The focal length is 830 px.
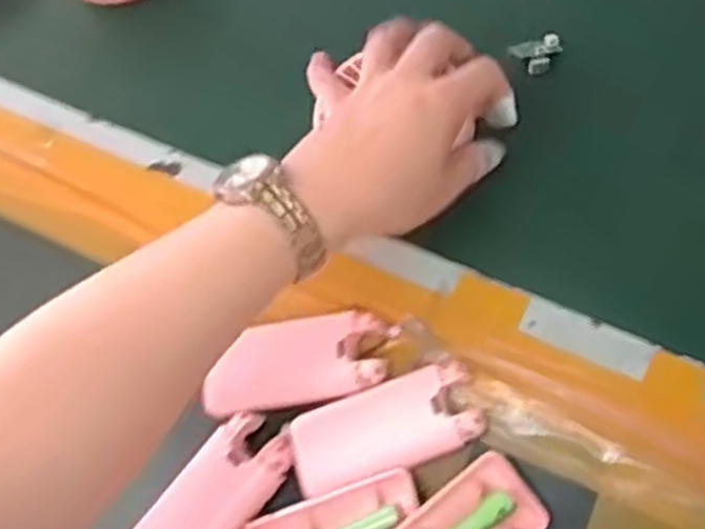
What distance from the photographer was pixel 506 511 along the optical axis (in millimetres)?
409

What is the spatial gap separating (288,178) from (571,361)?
17.2 centimetres

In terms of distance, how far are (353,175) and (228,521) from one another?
18.2 cm

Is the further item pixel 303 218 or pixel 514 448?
pixel 514 448

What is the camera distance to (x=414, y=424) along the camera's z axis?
43.4cm

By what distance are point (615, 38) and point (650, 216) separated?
0.140 m

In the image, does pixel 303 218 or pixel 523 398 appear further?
pixel 523 398

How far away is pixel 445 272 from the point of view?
455 mm

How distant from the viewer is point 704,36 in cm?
57.5

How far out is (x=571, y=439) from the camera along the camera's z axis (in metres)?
0.424

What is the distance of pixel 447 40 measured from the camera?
1.458 ft

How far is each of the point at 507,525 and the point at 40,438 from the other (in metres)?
0.207

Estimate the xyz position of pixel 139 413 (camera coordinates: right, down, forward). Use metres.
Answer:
(-0.080, 0.057, 0.365)

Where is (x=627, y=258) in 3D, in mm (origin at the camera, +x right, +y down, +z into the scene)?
(212, -4, 621)

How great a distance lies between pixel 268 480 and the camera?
44.9cm

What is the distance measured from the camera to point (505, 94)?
1.460 ft

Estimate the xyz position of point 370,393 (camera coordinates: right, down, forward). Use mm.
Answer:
(12, 65, 449)

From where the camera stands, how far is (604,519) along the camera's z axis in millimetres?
410

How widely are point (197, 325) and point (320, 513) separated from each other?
129mm

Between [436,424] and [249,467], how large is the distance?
0.309 feet
